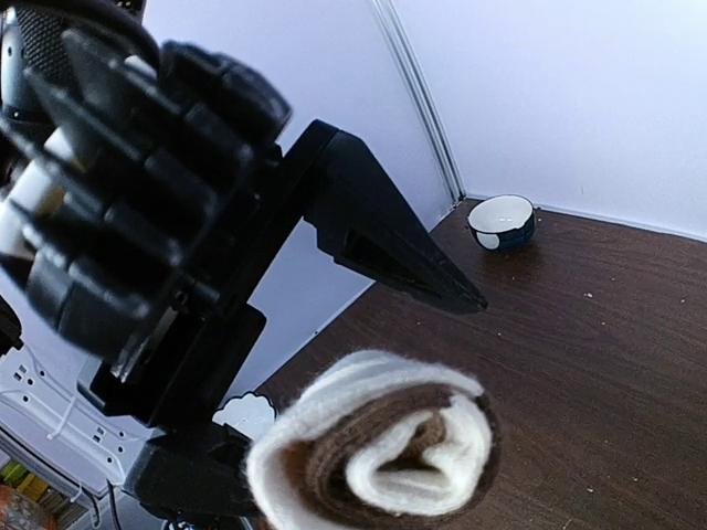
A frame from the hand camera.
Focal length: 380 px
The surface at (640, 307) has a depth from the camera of 0.396 m.
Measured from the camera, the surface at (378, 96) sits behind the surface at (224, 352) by 0.547 m.
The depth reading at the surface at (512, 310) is 0.500 m.
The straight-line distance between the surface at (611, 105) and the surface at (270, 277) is 0.608 m.
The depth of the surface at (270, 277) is 0.609 m.
